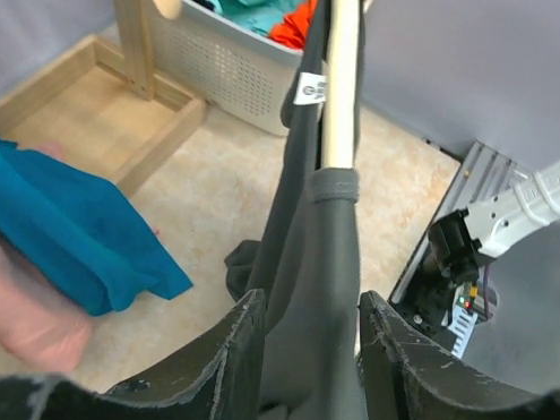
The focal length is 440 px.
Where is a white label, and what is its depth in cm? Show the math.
Pixel: (311, 85)
Endpoints: (309, 103), (311, 74)
Size in the image = sqrt((311 - 309)**2 + (103 - 74)**2) = 29 px
True size ~ 1.7 cm
Distance from the camera = focal length * true size / size in the image = 440 * 1.7 / 29 = 25.8 cm
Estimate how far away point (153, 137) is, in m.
0.681
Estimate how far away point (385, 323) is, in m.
0.112
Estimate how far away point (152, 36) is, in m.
0.709
